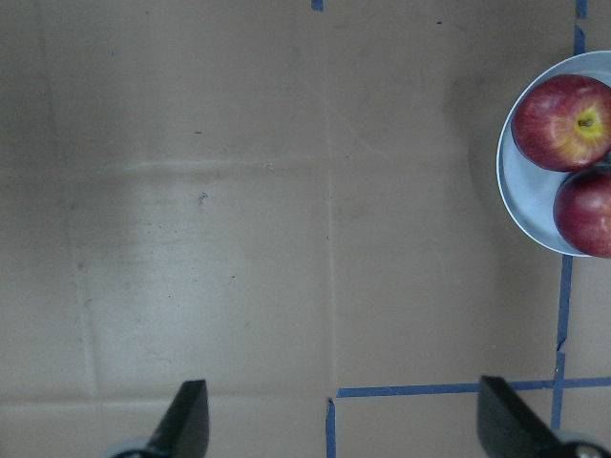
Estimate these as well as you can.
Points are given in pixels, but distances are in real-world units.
Operator: I'd like to know the distance between pixel [115, 344] and pixel [94, 140].
Robot: Roughly 20.2 centimetres
Operator: What's the distance to pixel [478, 246] from the camera position?
Robot: Roughly 42.9 centimetres
Operator: So how far is pixel [257, 31] from pixel [478, 246]?
Robot: Roughly 28.9 centimetres
